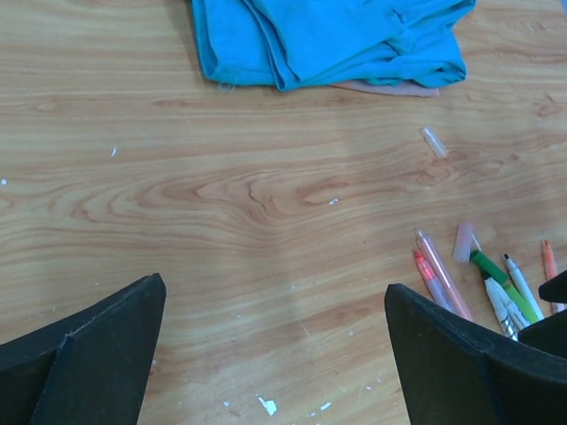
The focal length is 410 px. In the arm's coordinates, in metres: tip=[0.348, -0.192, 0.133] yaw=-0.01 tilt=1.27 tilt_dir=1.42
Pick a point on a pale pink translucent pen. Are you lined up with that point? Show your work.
Pale pink translucent pen: at (427, 247)
Spot straight below the gripper: (196, 329)
Offset right in the image ~ 0.194 m
Offset up in the image ~ 0.085 m
Image right, in the arm's axes = (cos(yaw), sin(yaw)) = (cos(-0.01), sin(-0.01)) = (1.000, -0.010)
Image up, in the arm's axes = (-sin(yaw), cos(yaw)) = (0.010, 1.000)
Move = offset right * image right + offset up * image up = 0.194 * (1.000, -0.010) + 0.085 * (0.010, 1.000) = (0.195, 0.083) m
New position = tip + move = (0.348, -0.192) + (0.195, 0.083) = (0.543, -0.109) m
Length of the move = sqrt(0.195**2 + 0.083**2) = 0.212 m
Lined up (within 0.02 m)? 0.212 >= 0.02, so no
